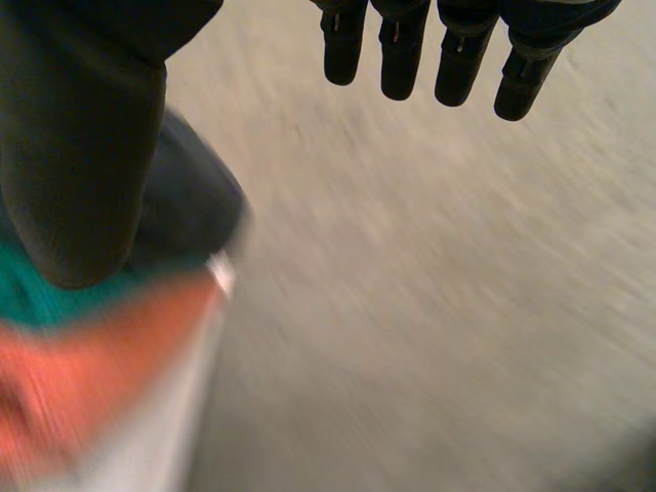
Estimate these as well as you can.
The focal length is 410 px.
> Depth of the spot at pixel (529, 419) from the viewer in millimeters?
826 mm
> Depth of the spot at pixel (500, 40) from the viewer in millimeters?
583 mm
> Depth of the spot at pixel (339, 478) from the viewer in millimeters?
815 mm
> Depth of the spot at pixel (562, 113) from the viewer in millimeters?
629 mm
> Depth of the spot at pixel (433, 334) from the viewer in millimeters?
731 mm
